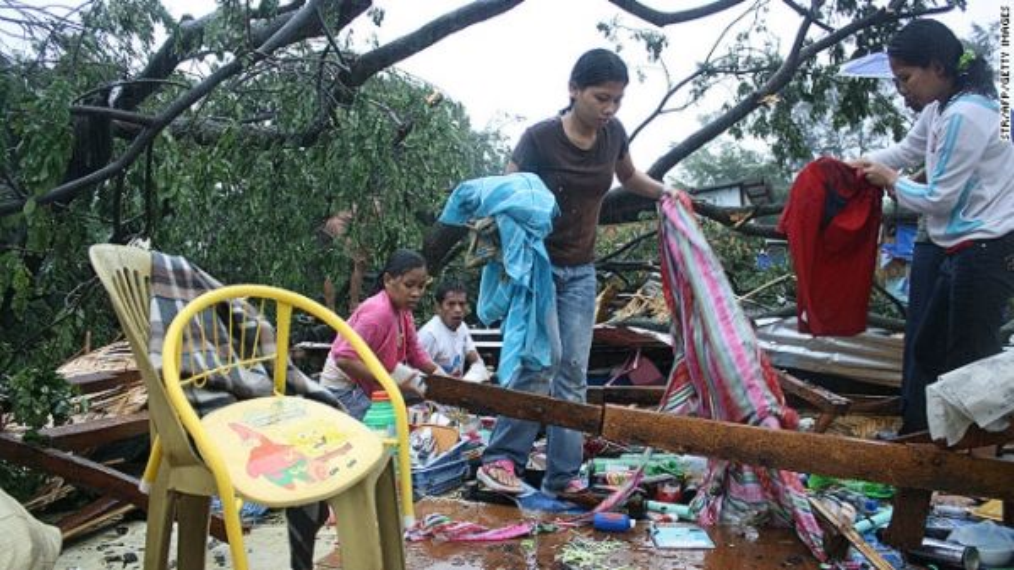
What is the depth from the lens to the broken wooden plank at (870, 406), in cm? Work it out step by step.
Edge pixels: (849, 404), (901, 404)
Actual span parallel to the image plane ≈ 23.5 cm
Span in the image = 901 − 849 = 52 px
Focal length ≈ 790 px
Depth = focal length × actual span / span in the image = 790 × 23.5 / 52 = 357.0 cm
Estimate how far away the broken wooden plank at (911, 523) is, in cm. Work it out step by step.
Edge pixels: (915, 488), (900, 551)
Actual span parallel to the image plane ≈ 21.4 cm
Span in the image = √((915 − 900)² + (551 − 488)²) = 65 px
Depth = focal length × actual span / span in the image = 790 × 21.4 / 65 = 260.1 cm
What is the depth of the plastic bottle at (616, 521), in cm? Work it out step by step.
Edge pixels: (591, 521), (635, 523)
Actual span parallel to the image plane ≈ 16.5 cm
Span in the image = √((635 − 591)² + (523 − 521)²) = 44 px
Depth = focal length × actual span / span in the image = 790 × 16.5 / 44 = 296.2 cm
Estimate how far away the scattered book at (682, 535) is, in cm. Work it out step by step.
Edge pixels: (650, 536), (710, 537)
Actual span parallel to the image plane ≈ 21.8 cm
Span in the image = √((710 − 650)² + (537 − 536)²) = 60 px
Depth = focal length × actual span / span in the image = 790 × 21.8 / 60 = 287.0 cm
